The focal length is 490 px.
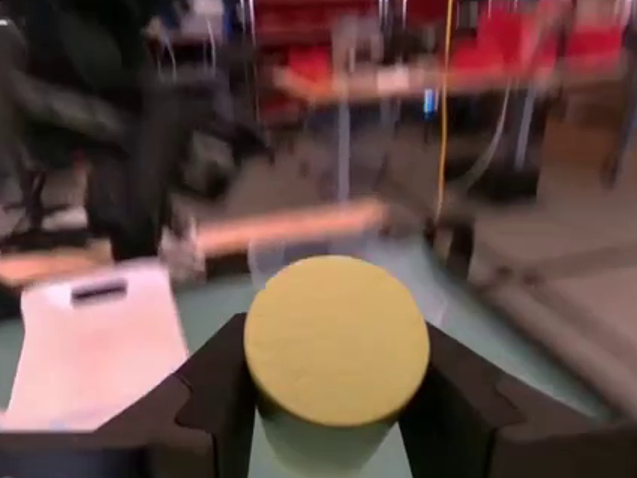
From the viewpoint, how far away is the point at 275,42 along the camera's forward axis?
3.972 metres

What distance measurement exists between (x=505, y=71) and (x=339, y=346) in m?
2.757

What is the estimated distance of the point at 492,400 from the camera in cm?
6.8

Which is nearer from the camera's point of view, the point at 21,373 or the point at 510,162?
the point at 21,373

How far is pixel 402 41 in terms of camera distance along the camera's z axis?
260.9 centimetres

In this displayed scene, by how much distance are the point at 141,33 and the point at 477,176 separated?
3.010 metres

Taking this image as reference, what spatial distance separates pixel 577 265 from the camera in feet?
7.586

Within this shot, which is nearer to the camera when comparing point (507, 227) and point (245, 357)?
point (245, 357)

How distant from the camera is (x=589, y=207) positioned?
2.913 meters

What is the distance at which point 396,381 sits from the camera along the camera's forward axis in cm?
7.1

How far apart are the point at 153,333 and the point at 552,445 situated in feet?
1.284

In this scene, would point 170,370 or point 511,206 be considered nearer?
point 170,370

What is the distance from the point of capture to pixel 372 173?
11.287 feet

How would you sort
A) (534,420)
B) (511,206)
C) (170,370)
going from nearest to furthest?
1. (534,420)
2. (170,370)
3. (511,206)

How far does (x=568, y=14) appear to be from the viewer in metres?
2.793

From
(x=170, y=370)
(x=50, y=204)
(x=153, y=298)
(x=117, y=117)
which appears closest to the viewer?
(x=117, y=117)

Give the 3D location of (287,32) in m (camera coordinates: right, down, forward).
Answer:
(-0.267, -1.680, 3.962)

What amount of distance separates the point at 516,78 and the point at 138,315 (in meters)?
2.570

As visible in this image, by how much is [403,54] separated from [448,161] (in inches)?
34.69

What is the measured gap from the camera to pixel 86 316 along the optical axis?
44.7 centimetres

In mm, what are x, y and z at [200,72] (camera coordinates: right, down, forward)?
(-946, -1320, 3792)

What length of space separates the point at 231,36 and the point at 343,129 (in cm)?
162.7

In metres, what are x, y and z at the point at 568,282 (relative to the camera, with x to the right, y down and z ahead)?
(1.066, 0.189, 2.194)
